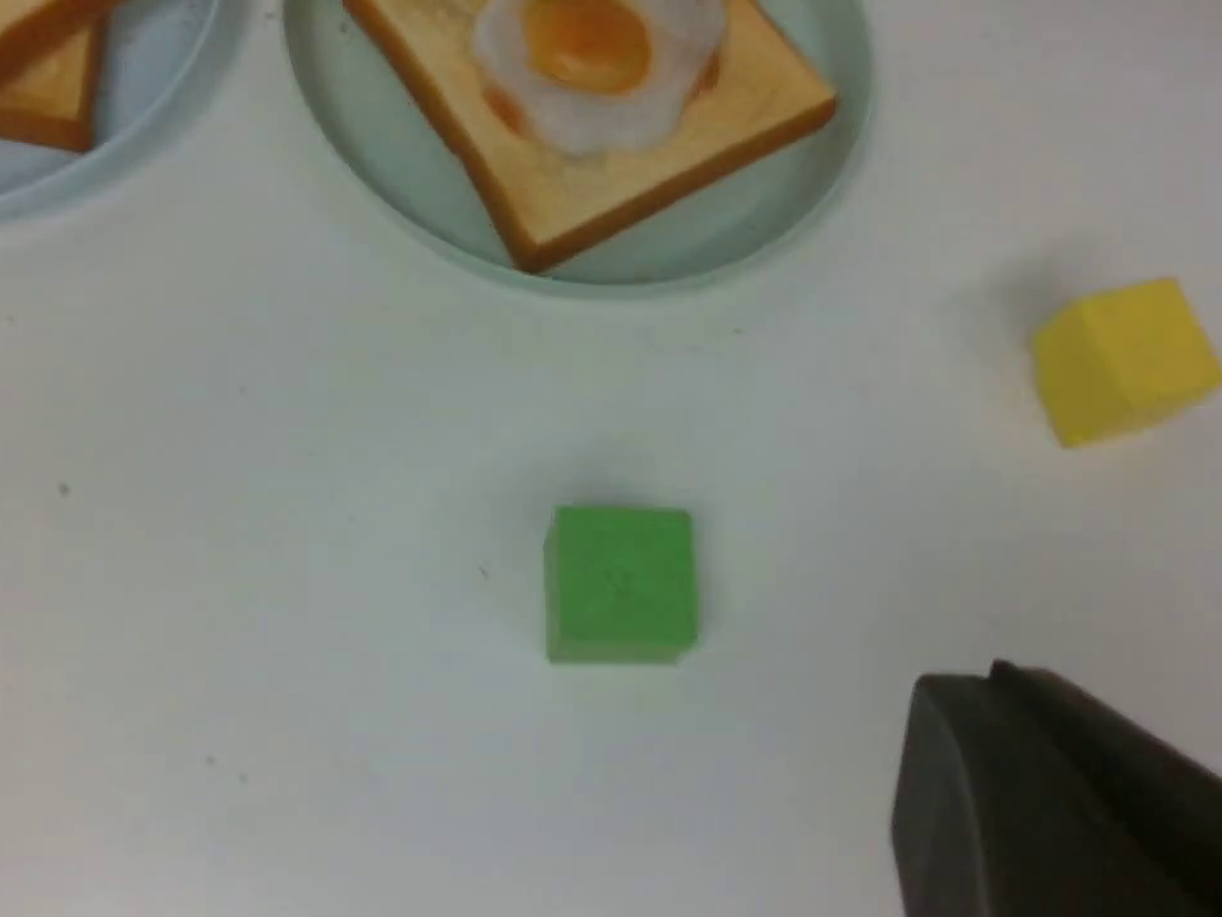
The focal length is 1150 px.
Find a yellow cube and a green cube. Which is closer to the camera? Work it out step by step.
Yellow cube: at (1128, 367), depth ≈ 32.5 cm
Green cube: at (619, 555), depth ≈ 28.3 cm
Comparison: 28.3 < 32.5
Answer: green cube
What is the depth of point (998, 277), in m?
0.370
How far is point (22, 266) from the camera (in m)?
0.327
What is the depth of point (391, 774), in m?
0.292
